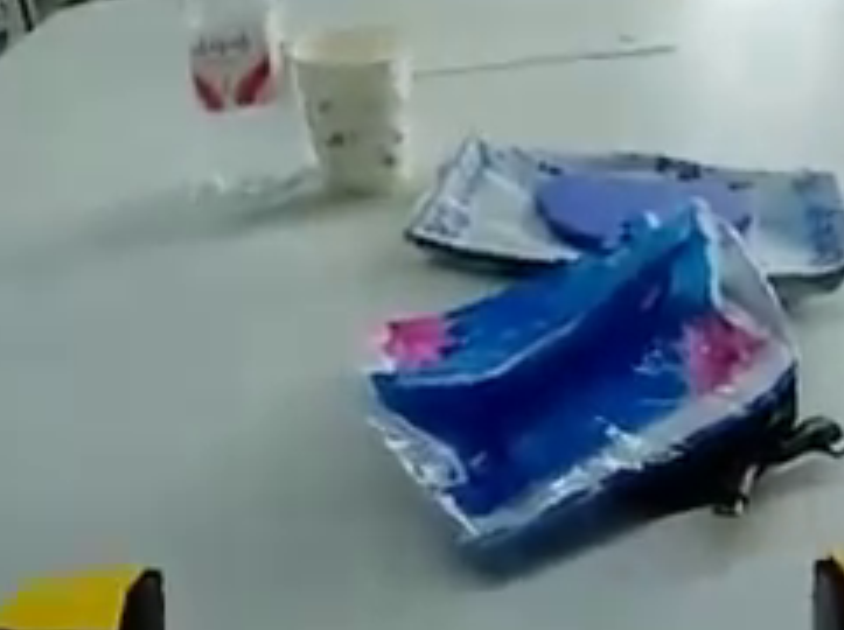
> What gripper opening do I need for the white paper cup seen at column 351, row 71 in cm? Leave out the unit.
5.8
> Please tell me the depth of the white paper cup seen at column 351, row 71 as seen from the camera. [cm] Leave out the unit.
37.2
